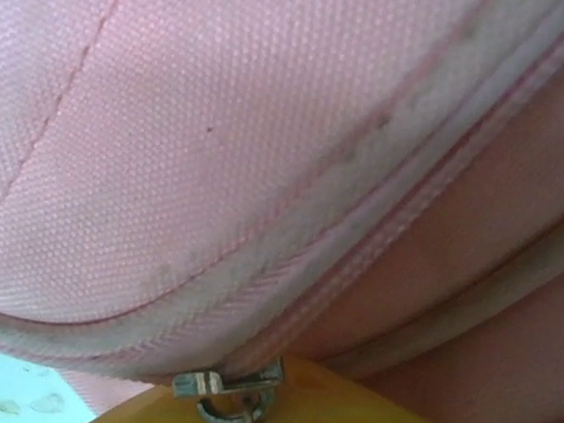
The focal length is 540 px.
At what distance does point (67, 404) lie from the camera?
0.648ft

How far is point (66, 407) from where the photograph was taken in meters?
0.198

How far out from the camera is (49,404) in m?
0.201

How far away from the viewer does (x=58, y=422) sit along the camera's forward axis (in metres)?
0.199
